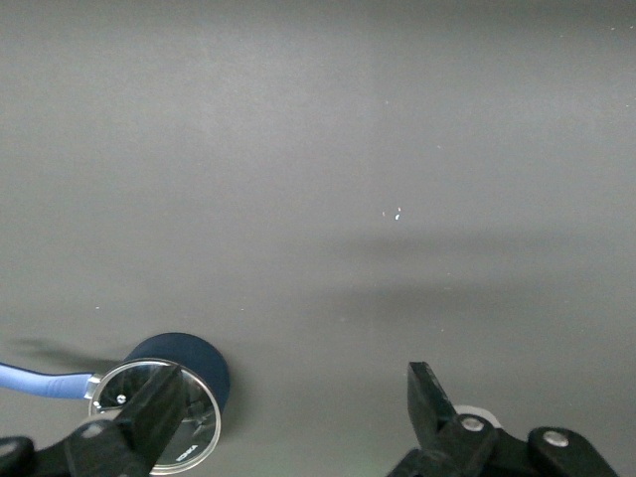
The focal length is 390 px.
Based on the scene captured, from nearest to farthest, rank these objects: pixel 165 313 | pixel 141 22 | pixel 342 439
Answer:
pixel 141 22, pixel 165 313, pixel 342 439

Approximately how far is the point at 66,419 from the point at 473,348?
0.638 m

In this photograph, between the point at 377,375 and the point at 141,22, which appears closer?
the point at 141,22

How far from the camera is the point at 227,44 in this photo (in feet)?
1.544

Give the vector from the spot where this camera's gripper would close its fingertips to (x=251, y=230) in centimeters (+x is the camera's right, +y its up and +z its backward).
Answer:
(-8.4, 8.0, -36.2)

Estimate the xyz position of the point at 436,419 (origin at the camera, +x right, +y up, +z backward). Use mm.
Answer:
(35, -53, -115)

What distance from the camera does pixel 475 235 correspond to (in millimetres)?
528

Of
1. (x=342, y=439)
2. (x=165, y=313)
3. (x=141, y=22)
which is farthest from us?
(x=342, y=439)

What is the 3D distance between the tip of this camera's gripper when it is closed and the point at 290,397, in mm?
462

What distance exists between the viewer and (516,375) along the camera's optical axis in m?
0.581

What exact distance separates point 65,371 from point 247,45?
1.772 ft

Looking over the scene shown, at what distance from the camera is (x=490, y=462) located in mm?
96

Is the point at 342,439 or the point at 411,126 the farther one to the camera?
the point at 342,439

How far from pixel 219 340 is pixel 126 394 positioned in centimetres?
13.5

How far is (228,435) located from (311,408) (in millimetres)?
142

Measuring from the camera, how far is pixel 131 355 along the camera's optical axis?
539 millimetres

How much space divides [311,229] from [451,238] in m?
0.193

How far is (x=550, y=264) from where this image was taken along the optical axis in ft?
1.767

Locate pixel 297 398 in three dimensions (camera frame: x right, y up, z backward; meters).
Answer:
(-0.036, -0.240, -0.590)

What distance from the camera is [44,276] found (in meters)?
0.543

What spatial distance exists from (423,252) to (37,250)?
540 millimetres

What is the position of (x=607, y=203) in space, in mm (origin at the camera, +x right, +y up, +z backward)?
(389, 54, -517)

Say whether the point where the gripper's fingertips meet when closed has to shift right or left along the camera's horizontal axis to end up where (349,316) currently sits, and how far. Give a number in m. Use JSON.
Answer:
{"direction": "right", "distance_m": 0.051}

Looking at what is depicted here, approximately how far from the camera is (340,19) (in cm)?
46.4

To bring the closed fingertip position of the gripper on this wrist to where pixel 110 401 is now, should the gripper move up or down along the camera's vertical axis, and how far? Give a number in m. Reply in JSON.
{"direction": "down", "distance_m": 0.143}

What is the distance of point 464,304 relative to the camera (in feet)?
1.814

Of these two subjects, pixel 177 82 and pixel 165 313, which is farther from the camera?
pixel 165 313
